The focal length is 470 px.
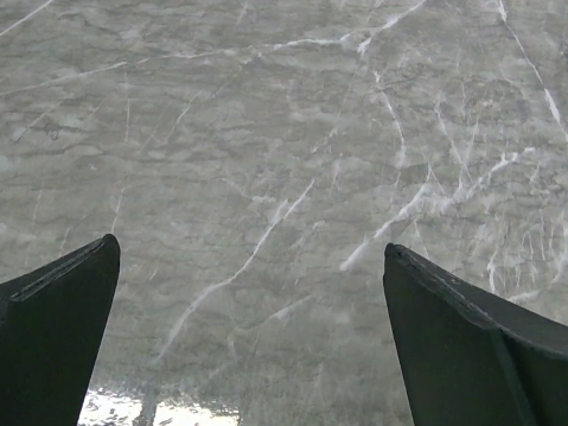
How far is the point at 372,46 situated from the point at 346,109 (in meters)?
0.072

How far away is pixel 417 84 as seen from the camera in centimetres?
33.2

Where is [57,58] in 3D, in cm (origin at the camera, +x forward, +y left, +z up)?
(29.8, 15.0, 10.2)

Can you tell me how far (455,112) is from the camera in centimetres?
32.2

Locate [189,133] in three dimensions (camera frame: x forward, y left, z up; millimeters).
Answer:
(281, 58, 49)

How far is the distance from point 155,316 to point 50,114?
0.476 feet

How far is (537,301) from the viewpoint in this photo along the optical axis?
0.255 m

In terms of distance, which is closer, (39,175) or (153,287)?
(153,287)

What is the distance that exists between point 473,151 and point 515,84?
0.275 feet

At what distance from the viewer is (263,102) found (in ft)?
0.993

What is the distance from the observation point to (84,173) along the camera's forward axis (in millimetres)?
256

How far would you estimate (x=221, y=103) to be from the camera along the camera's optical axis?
11.69 inches

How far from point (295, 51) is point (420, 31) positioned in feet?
0.353

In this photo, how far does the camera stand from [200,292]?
0.231 metres

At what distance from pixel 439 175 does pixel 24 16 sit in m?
0.304

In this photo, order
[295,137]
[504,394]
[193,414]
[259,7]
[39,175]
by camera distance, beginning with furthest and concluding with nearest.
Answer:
[259,7], [295,137], [39,175], [193,414], [504,394]

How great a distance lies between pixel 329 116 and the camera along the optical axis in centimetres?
30.4

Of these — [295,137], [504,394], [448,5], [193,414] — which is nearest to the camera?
[504,394]

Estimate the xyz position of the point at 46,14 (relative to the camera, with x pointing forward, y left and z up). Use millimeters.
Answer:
(318, 170, 142)

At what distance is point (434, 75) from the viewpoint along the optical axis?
0.339 m

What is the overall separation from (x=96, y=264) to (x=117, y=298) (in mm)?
100

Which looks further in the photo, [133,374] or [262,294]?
[262,294]

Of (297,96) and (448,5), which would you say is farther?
(448,5)
